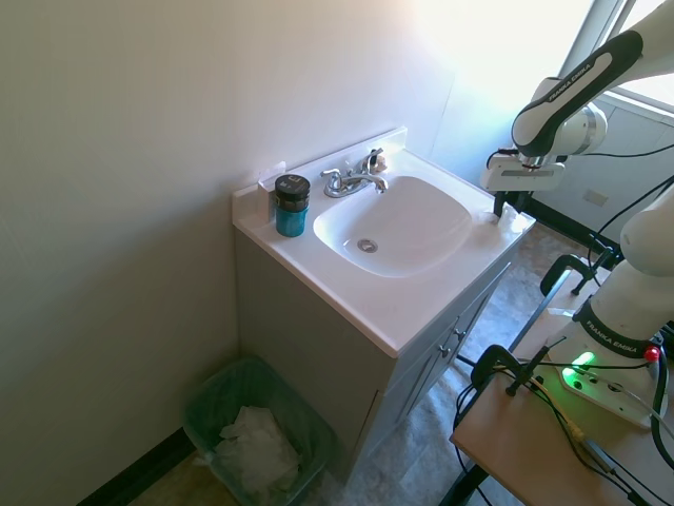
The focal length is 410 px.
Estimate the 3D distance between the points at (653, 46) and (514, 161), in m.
0.34
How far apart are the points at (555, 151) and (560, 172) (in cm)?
20.6
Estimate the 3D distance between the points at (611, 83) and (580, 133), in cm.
12.5
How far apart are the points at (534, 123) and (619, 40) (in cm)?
16.9
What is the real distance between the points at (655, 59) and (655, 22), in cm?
5.0
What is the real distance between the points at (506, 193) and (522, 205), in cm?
6.7
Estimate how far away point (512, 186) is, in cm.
95.8
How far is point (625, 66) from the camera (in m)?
0.62
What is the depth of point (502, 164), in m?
0.92
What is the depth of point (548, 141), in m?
0.75
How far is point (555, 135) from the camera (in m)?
0.75
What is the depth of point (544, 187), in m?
0.98
